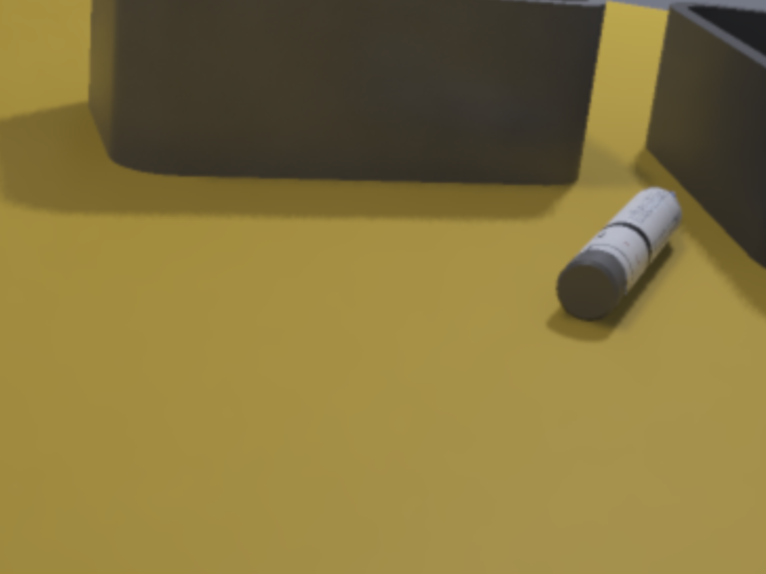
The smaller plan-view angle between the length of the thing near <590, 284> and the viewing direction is 21 degrees.
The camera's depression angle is 20 degrees.
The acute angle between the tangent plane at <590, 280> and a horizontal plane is 90 degrees.
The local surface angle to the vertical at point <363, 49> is 0 degrees.
